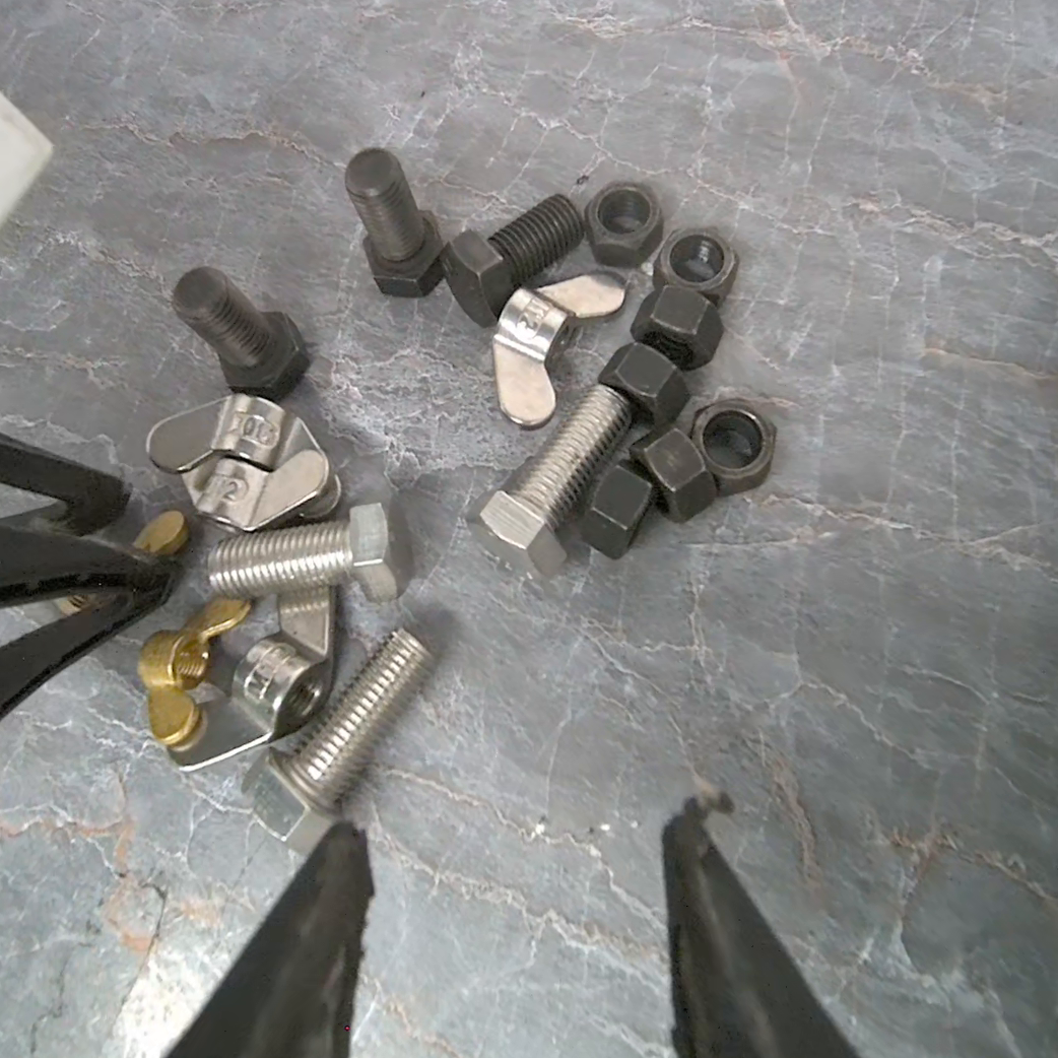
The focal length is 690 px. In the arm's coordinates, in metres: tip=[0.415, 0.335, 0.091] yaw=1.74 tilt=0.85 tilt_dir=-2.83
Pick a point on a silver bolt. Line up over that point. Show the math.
Silver bolt: at (294, 785)
Going straight down, the gripper lands at: (552, 816)
Error right in the picture ≈ -0.057 m
Error up in the picture ≈ 0.008 m
Picture right, in the arm's axes = (cos(yaw), sin(yaw)) = (cos(1.74), sin(1.74)) = (-0.168, 0.986)
Picture up, in the arm's axes = (-sin(yaw), cos(yaw)) = (-0.986, -0.168)
Move = error right × picture right + error up × picture up = -0.057 × (-0.168, 0.986) + 0.008 × (-0.986, -0.168) = (0.002, -0.058) m
New position = tip + move = (0.415, 0.335) + (0.002, -0.058) = (0.417, 0.277) m
Length of the move = √(0.002² + (-0.058)²) = 0.058 m
Lined up before the move (within 0.02 m)? 0.058 ≥ 0.02, so no
